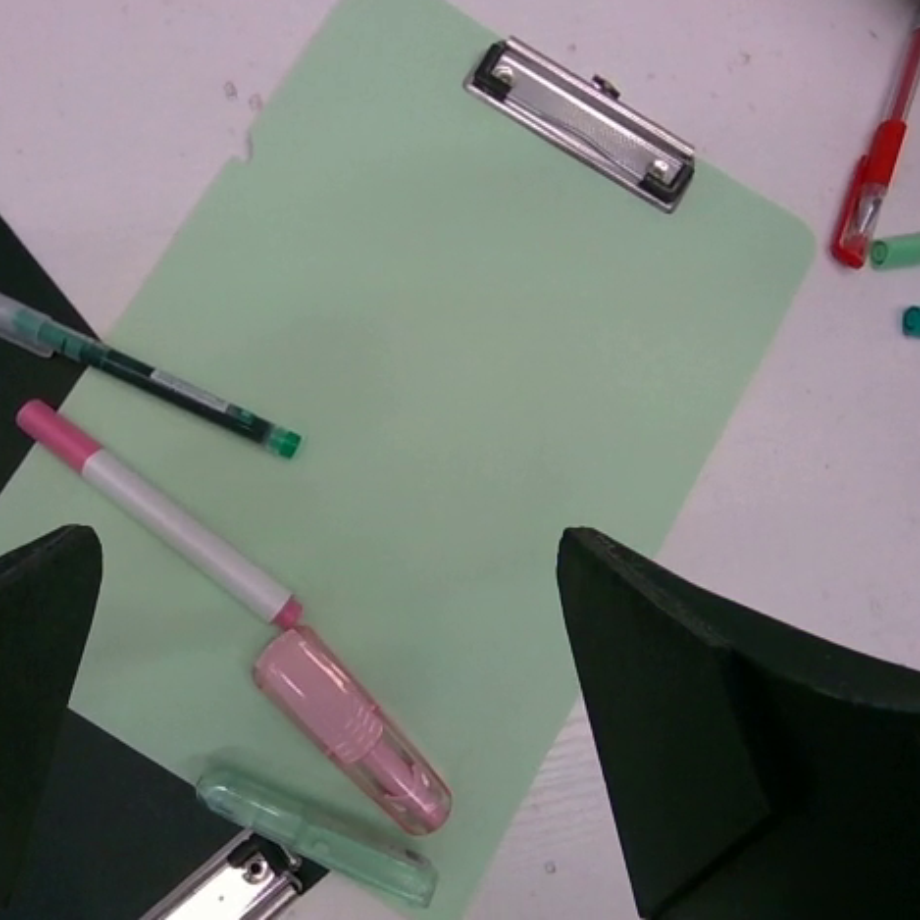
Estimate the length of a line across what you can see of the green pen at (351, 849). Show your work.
True span ≈ 8.3 cm
Edge pixels: (201, 781), (435, 887)
Span in pixels = √((435 − 201)² + (887 − 781)²) = 257 px
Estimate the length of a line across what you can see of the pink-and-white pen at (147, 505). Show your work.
True span ≈ 12.4 cm
Edge pixels: (22, 408), (298, 622)
Span in pixels = √((298 − 22)² + (622 − 408)²) = 349 px
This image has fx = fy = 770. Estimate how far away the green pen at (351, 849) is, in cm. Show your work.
Depth = focal length × true span / span in pixels = 770 × 8.3 / 257 = 24.9 cm
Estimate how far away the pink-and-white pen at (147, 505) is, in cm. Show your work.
Depth = focal length × true span / span in pixels = 770 × 12.4 / 349 = 27.4 cm
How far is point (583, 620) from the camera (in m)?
0.14
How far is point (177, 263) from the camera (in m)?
0.29
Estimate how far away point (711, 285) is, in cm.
30.5
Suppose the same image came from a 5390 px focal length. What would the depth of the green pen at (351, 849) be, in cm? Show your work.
Depth = focal length × true span / span in pixels = 5390 × 8.3 / 257 = 174.1 cm
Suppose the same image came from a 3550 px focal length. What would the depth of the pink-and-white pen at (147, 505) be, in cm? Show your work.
Depth = focal length × true span / span in pixels = 3550 × 12.4 / 349 = 126.1 cm
